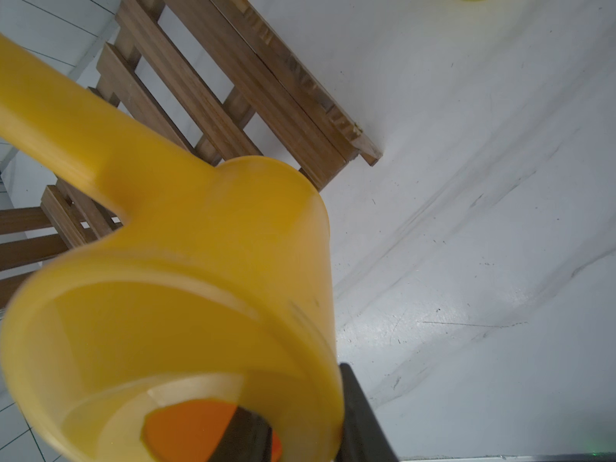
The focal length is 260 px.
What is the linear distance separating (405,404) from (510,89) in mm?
353

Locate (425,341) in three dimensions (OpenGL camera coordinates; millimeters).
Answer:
(141, -124, -315)

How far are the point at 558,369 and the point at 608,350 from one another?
44 millimetres

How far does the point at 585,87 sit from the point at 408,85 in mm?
145

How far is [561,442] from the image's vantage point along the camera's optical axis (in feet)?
0.93

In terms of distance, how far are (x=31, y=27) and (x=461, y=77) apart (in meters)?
0.60

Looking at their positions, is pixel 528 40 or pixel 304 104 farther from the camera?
pixel 528 40

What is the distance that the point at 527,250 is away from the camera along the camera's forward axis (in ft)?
0.87

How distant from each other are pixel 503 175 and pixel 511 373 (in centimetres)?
20.2

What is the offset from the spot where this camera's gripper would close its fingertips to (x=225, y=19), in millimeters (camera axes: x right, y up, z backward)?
(-54, 184, -78)

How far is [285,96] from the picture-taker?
0.557 feet

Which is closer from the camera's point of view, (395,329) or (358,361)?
(395,329)

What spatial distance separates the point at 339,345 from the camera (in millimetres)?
355

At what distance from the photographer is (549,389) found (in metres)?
0.28

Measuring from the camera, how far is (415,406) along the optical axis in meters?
0.33

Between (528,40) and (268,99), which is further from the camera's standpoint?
(528,40)

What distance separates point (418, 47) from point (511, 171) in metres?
0.15

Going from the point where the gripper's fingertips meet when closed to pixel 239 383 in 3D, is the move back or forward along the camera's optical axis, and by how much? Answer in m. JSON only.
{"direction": "back", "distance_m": 0.037}

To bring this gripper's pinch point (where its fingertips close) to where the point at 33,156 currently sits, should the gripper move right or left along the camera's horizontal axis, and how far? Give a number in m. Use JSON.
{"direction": "left", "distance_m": 0.099}

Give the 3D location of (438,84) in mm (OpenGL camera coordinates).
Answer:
(133, 139, -267)

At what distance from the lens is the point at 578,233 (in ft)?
0.82

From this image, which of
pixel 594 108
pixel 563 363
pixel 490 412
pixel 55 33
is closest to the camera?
pixel 594 108

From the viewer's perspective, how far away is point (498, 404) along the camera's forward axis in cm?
29.9

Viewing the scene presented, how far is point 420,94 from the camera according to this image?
274 mm

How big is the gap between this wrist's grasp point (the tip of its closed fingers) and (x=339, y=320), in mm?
265

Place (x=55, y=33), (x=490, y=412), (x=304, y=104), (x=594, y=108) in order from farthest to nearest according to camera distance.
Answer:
1. (x=55, y=33)
2. (x=490, y=412)
3. (x=594, y=108)
4. (x=304, y=104)

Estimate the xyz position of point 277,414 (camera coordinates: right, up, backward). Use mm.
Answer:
(-7, -40, -60)
